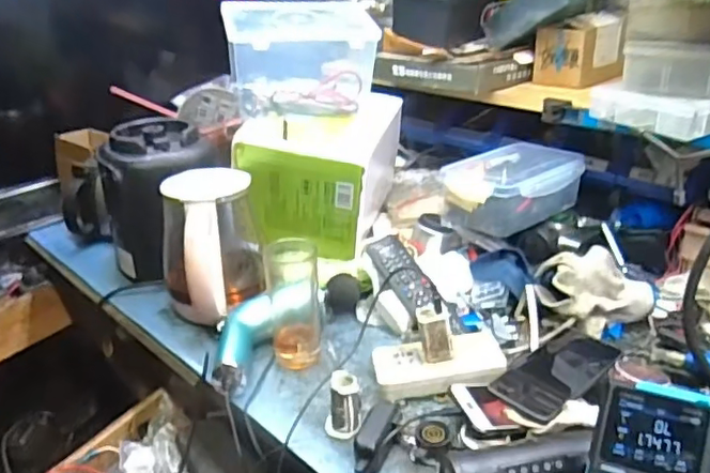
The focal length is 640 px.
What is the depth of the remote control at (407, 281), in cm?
85.7
